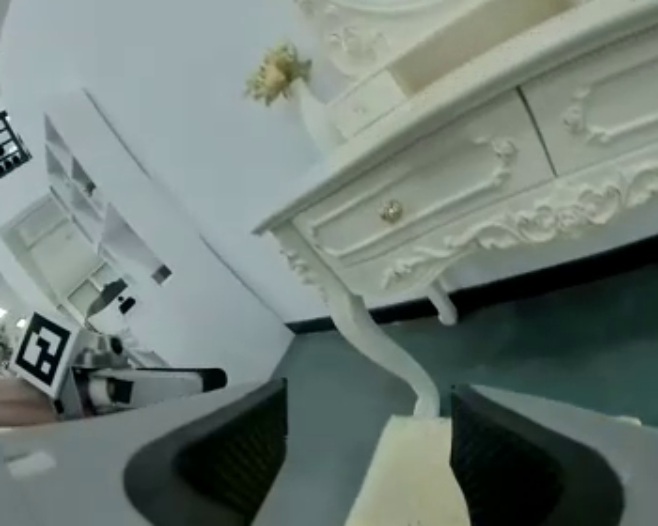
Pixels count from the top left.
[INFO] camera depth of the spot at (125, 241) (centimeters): 173.5
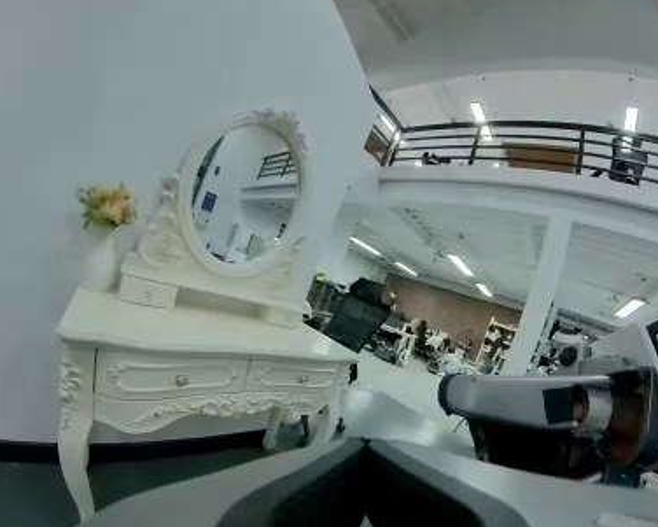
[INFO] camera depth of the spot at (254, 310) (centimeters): 107.9
